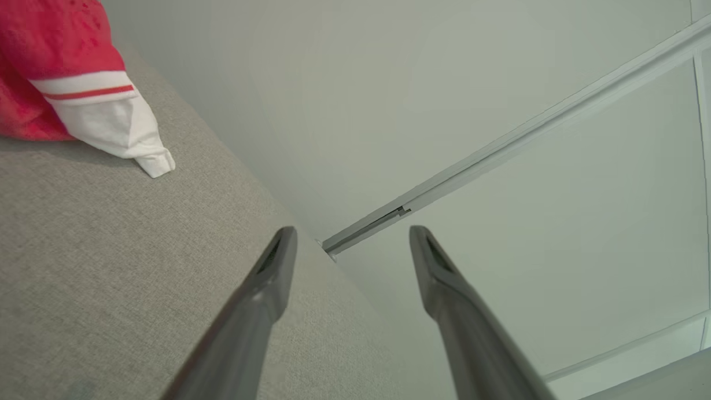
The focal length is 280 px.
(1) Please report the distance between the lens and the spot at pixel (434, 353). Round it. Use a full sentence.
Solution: The photo places the spot at pixel (434, 353) at a depth of 104 cm.
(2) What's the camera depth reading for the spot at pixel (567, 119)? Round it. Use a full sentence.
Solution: From the lens, the spot at pixel (567, 119) is about 68 cm away.
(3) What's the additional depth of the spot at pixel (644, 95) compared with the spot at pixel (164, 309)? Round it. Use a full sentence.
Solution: Seen from the camera, the spot at pixel (644, 95) lies further off than the spot at pixel (164, 309) by about 47 cm.
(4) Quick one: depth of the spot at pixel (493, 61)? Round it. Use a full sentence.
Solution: The camera depth at the spot at pixel (493, 61) is 62 cm.
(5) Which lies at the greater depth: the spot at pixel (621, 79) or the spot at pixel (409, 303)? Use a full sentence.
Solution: In terms of distance to the camera, between the spot at pixel (621, 79) and the spot at pixel (409, 303) the larger belongs to the spot at pixel (409, 303).
